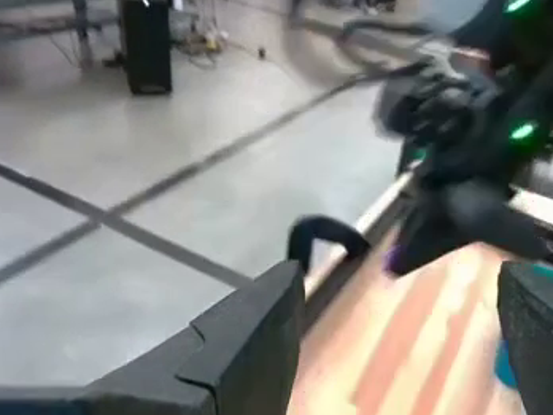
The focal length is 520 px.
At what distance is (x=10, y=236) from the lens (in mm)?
2105

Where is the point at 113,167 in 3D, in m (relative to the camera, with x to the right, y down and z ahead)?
(-0.756, -0.191, 2.593)

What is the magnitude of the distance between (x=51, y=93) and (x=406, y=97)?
3404mm

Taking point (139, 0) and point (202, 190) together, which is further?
point (139, 0)

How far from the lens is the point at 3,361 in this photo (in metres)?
1.59

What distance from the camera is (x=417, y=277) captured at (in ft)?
1.96

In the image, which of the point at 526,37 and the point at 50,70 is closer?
the point at 526,37

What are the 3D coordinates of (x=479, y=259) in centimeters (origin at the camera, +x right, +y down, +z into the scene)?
(25.9, 6.7, 62.7)

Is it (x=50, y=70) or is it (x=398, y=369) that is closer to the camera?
(x=398, y=369)

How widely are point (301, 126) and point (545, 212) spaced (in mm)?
2466

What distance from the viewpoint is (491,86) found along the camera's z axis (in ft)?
1.01

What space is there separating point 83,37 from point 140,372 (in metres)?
4.19

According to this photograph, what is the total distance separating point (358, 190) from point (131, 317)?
1.24 m

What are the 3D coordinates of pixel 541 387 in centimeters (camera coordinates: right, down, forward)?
(4.4, 3.0, 8.0)

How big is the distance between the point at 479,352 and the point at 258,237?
1.67 metres

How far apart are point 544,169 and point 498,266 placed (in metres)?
2.21

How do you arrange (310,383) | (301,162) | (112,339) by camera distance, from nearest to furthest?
(310,383), (112,339), (301,162)

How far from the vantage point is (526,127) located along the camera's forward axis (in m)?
0.30

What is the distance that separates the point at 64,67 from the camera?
3718 millimetres

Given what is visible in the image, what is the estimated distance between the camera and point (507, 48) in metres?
0.28

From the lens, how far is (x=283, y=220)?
2272 mm

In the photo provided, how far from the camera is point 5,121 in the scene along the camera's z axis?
9.668ft

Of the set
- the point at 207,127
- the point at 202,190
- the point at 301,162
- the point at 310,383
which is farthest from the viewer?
the point at 207,127
